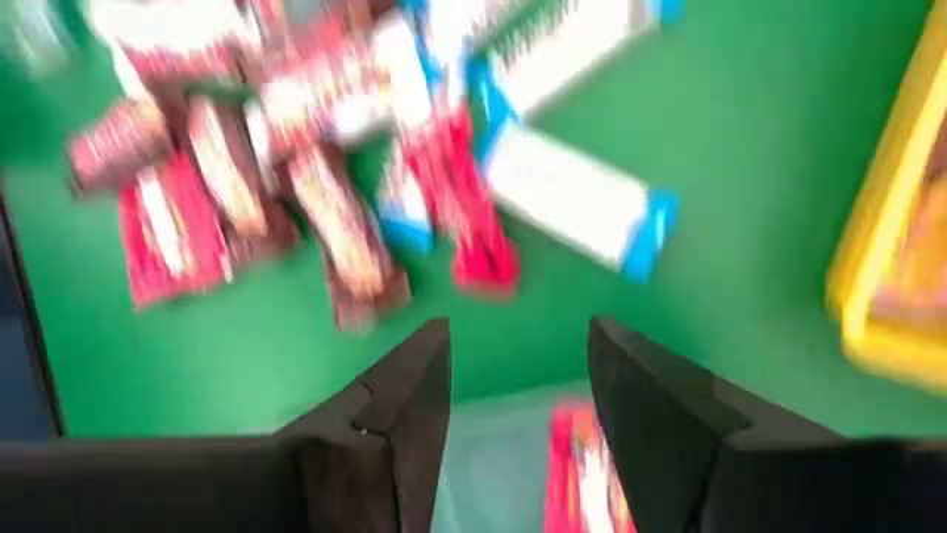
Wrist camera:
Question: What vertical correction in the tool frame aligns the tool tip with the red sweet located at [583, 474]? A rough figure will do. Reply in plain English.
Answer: You need 97 mm down.

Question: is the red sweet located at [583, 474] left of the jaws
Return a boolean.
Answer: False

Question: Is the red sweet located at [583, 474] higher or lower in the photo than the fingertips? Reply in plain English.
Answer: The red sweet located at [583, 474] is lower in the photo.

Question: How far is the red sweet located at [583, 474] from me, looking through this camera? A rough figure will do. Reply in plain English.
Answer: Maybe 201 mm.

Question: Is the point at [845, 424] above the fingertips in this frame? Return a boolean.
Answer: False.

